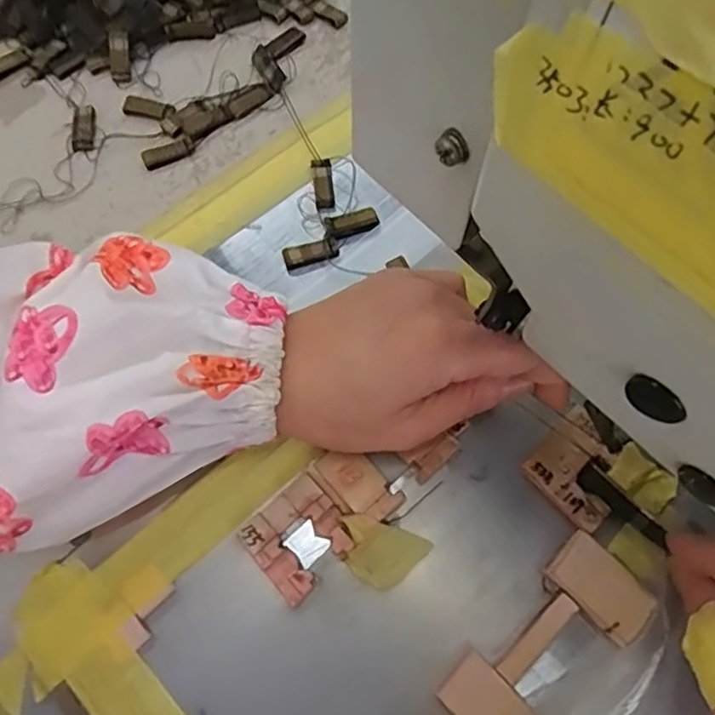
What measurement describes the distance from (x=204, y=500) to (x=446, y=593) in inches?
4.04

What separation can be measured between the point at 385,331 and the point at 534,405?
0.290 feet

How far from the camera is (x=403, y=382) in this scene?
0.708 feet

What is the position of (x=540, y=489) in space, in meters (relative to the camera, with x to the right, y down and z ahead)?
(0.075, 0.054, 0.255)

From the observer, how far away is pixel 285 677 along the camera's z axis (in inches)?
9.11

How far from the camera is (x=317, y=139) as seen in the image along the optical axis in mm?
325

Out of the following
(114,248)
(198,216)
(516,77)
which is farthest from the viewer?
(198,216)

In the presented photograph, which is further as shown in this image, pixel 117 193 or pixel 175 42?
pixel 175 42

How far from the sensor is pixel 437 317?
21.7cm

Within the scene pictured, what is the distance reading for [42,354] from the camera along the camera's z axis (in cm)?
19.3

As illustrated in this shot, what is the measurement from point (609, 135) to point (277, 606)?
8.23 inches

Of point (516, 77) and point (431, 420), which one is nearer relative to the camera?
point (516, 77)

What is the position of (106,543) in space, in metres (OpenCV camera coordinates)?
(-0.100, 0.074, 0.248)

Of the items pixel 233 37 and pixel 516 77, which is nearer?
pixel 516 77

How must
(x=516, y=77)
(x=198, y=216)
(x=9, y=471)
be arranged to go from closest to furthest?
(x=516, y=77) < (x=9, y=471) < (x=198, y=216)

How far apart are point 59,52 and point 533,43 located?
335 mm

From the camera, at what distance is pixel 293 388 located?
0.731ft

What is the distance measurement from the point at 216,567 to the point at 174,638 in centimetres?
2.9

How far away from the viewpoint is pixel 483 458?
0.263 meters

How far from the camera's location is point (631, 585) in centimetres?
23.5

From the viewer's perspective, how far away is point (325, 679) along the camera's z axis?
0.757 feet

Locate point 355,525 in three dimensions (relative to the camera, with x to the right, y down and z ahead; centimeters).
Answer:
(-0.1, 6.7, 24.7)

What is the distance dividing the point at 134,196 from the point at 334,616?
8.62 inches
